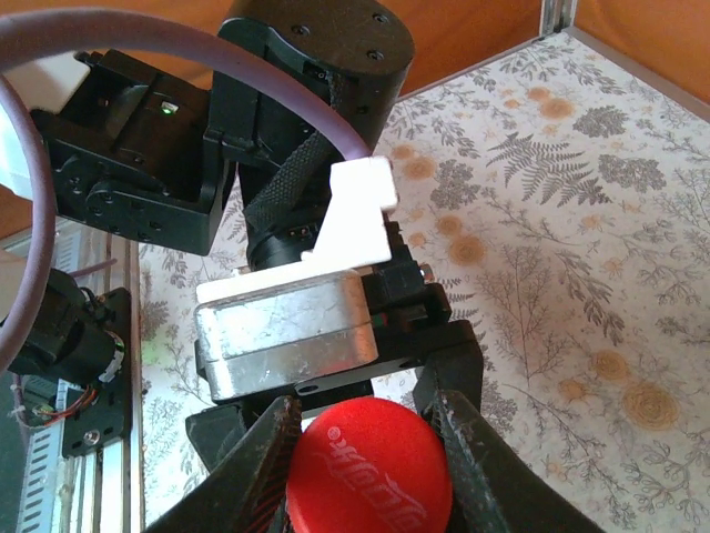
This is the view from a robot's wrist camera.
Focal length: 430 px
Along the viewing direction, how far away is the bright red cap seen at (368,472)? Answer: 7.3 cm
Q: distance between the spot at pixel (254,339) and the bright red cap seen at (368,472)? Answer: 4.2 cm
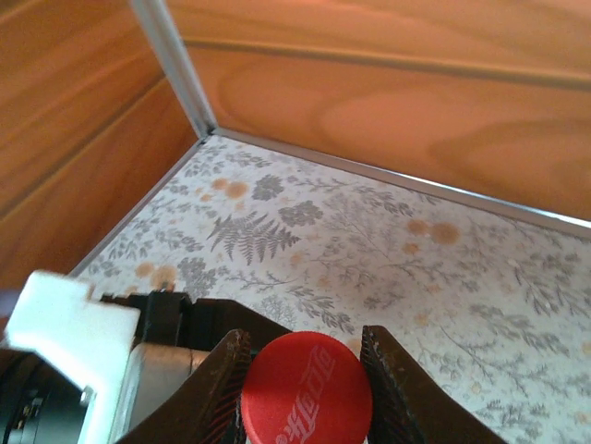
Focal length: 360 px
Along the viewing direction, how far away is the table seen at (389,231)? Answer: 53.7 cm
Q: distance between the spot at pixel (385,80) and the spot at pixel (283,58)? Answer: 17.5 cm
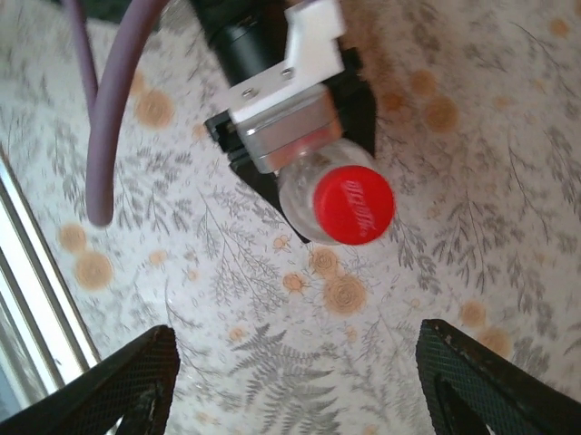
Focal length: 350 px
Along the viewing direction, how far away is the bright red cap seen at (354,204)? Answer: 12.5 cm
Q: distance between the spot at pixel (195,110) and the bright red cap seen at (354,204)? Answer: 29.6 cm
